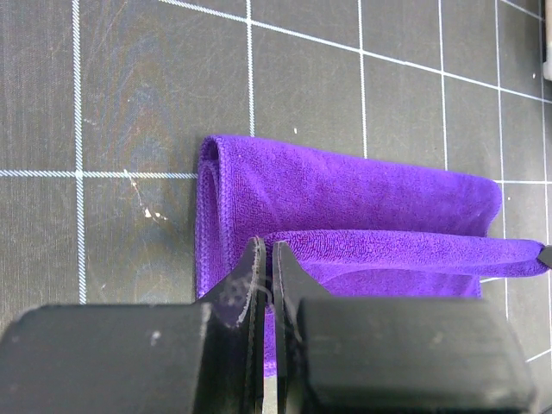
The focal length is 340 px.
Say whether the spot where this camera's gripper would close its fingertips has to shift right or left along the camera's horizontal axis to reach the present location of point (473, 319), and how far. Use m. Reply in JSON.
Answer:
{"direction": "right", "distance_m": 0.023}

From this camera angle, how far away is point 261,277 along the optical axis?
10.7 cm

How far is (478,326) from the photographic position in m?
0.033

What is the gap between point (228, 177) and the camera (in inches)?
7.96

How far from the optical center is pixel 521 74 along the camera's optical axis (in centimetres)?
41.6

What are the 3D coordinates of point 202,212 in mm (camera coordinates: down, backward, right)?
(2, -203, -45)

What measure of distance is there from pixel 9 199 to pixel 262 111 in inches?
6.12

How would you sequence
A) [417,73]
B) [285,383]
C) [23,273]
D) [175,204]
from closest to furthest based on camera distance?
[285,383] < [23,273] < [175,204] < [417,73]

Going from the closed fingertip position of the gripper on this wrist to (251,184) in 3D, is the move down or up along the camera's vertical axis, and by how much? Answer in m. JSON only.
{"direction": "up", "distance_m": 0.034}

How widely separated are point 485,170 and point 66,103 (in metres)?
0.393

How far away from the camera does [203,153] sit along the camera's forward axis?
20.3 cm

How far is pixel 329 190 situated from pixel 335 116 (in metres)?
0.065

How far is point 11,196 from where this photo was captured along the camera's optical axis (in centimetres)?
16.7

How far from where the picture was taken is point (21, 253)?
6.61 inches

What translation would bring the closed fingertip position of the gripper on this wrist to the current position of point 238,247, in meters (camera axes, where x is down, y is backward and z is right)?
(0.004, -0.041, -0.018)

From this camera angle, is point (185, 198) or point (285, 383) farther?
point (185, 198)

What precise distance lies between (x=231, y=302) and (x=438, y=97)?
333 millimetres

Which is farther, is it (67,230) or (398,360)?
(67,230)

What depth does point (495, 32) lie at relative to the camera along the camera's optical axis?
1.279 ft

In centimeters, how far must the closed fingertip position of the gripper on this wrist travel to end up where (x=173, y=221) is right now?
8.2

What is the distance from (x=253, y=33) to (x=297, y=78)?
44mm

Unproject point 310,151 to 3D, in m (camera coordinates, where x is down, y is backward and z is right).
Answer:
(-0.041, -0.242, 0.024)

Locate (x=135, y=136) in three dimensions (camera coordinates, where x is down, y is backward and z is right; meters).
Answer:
(-0.042, -0.196, -0.082)

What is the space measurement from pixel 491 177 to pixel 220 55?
0.324 m

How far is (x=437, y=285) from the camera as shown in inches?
11.45

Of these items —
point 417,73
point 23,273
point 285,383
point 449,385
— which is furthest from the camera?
point 417,73

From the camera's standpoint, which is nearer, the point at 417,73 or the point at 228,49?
the point at 228,49
